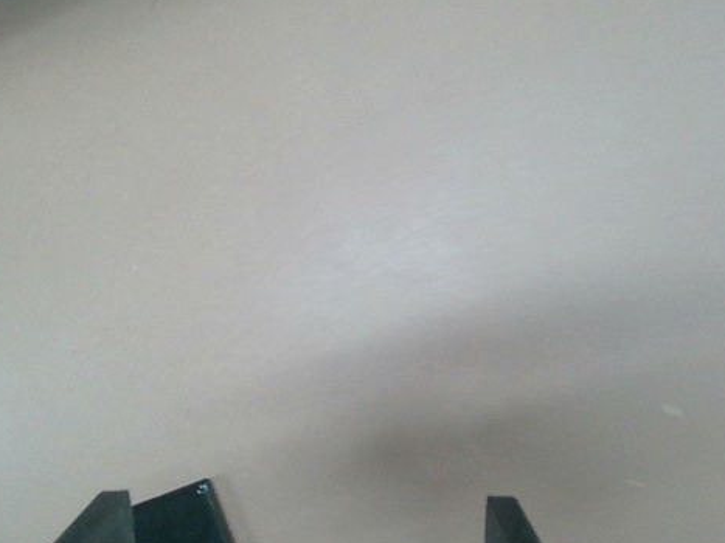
Question: What's the depth to point (70, 96)? A rough figure will do.
Answer: Looks like 39 cm.

Question: What's the depth to point (429, 281)? A rough figure will do.
Answer: Looks like 35 cm.

Question: What's the depth to point (140, 59)? A rough figure will do.
Answer: Looks like 38 cm.

Question: What's the depth to point (440, 317)? A rough figure will do.
Answer: Looks like 35 cm.

